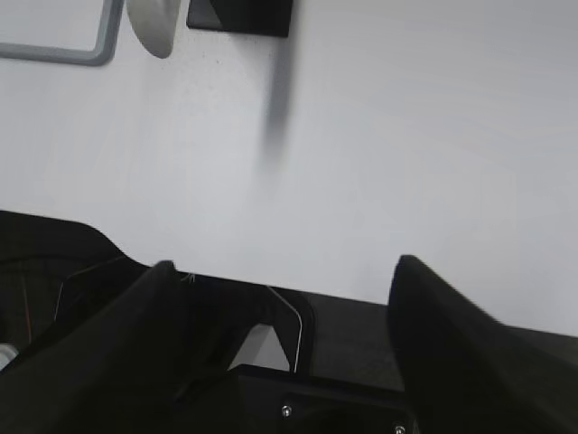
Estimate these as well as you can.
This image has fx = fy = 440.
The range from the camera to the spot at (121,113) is thirteen inches.
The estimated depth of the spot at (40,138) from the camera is fourteen inches.
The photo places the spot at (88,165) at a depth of thirteen inches.
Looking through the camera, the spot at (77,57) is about fourteen inches away.
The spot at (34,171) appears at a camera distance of fourteen inches.
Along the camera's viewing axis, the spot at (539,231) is twelve inches out.
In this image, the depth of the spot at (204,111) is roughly thirteen inches.
